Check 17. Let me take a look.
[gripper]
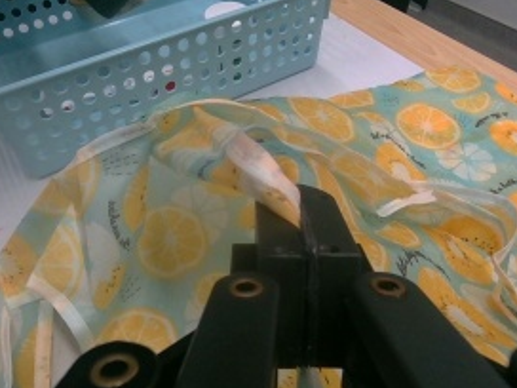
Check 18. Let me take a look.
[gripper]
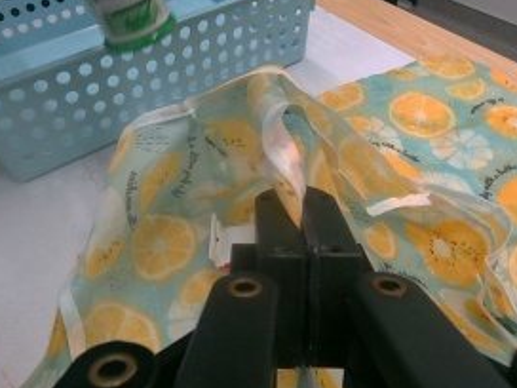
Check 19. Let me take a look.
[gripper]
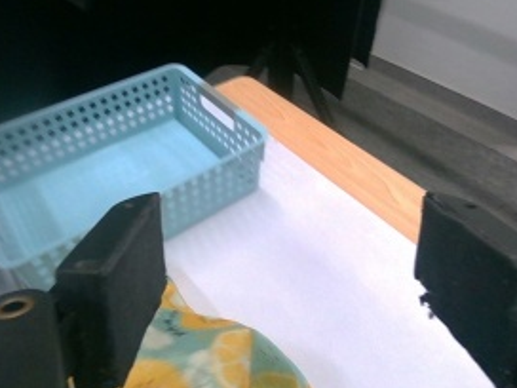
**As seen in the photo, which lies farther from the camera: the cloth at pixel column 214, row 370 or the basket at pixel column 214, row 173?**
the basket

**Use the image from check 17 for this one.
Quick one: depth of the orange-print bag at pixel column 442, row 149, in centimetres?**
about 31.6 cm

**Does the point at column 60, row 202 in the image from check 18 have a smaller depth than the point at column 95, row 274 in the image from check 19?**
no

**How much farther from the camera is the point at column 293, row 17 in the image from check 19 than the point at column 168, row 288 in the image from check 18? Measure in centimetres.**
123.4 cm

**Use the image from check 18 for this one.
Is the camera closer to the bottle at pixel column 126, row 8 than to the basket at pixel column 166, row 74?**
yes

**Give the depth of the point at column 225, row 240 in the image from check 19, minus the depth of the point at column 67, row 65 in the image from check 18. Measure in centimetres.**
19.7 cm

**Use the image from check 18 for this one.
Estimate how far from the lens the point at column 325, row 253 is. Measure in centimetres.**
about 8.0 cm

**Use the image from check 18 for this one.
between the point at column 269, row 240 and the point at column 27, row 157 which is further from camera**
the point at column 27, row 157

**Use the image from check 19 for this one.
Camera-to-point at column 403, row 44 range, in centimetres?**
about 176.9 cm

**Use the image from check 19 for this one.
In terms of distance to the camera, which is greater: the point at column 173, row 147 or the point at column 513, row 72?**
the point at column 513, row 72

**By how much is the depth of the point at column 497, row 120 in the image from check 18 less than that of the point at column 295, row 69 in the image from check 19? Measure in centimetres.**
128.5 cm

